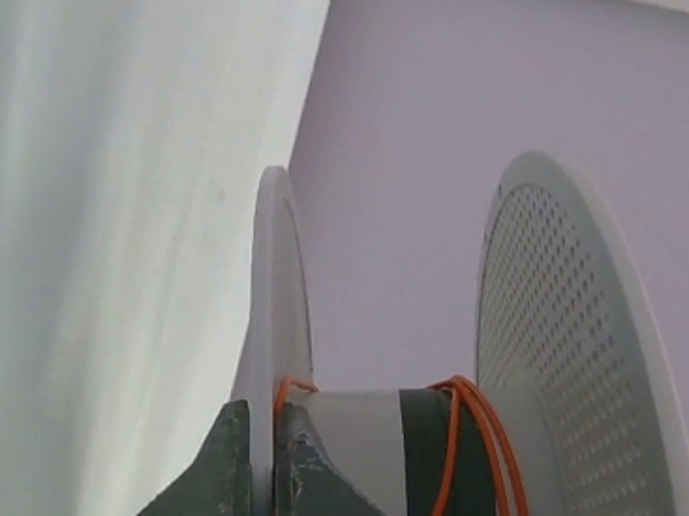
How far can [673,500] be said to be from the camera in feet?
0.371

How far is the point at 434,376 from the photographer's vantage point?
0.768 meters

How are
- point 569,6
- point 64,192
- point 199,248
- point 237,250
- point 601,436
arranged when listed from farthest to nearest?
point 569,6 > point 237,250 > point 199,248 > point 64,192 > point 601,436

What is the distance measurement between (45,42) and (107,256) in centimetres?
12.0

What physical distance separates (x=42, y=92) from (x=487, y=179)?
1.776 ft

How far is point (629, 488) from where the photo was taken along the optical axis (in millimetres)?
126

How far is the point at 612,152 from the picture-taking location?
2.367ft

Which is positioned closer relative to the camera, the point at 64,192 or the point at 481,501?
the point at 481,501

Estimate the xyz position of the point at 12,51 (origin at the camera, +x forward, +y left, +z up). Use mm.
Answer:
(239, 111, 69)

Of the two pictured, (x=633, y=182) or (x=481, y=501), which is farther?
(x=633, y=182)

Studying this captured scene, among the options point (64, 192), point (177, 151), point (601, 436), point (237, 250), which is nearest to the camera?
point (601, 436)

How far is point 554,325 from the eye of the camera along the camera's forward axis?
0.513 ft

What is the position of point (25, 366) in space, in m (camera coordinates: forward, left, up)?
(0.298, 0.137, -0.046)

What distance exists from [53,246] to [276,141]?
1.100 ft

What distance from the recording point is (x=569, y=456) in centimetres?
14.8

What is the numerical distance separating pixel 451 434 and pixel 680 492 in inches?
2.31

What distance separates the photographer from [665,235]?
2.362 ft

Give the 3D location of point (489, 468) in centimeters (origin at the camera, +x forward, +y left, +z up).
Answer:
(16.0, -3.1, -4.6)

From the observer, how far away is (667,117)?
0.711 metres

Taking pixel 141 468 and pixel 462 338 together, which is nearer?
pixel 141 468

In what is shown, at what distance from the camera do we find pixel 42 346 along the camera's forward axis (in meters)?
0.307

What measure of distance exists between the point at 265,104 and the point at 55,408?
295 mm

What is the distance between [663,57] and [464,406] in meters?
0.631
